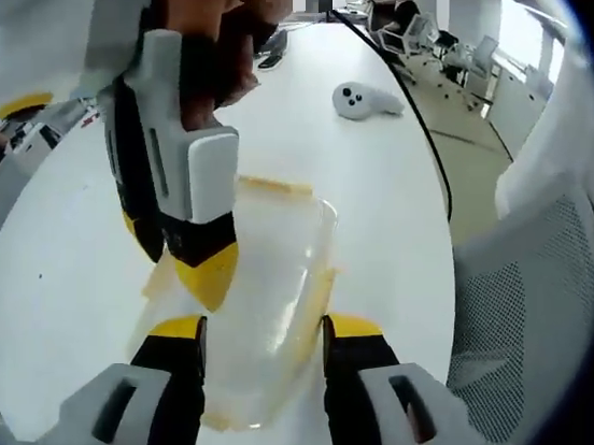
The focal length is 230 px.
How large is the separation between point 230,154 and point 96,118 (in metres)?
0.907

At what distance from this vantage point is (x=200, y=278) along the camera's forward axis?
0.313 ft

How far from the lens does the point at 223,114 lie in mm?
385

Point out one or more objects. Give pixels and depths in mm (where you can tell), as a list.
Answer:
- mesh chair [526, 304]
- black cable [425, 129]
- white table [64, 274]
- small white controller [365, 99]: 331 mm
- clear plastic food container [257, 316]

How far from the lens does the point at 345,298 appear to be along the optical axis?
200 mm

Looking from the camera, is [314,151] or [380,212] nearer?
[380,212]

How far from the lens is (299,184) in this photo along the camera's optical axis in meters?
0.276

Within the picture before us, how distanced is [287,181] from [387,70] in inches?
20.44

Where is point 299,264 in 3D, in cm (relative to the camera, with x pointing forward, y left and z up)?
(22.0, -0.3, -4.1)

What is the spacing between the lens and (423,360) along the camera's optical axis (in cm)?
15.9

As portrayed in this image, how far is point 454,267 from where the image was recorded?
0.214m

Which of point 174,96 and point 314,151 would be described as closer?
point 174,96

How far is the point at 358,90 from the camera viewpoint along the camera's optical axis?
32.5cm

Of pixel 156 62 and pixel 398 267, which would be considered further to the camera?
pixel 398 267

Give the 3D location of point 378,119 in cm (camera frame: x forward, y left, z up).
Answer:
(35.4, -14.7, 17.7)

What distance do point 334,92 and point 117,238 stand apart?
0.404m

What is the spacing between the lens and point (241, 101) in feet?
1.344

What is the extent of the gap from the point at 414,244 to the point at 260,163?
22.0 cm
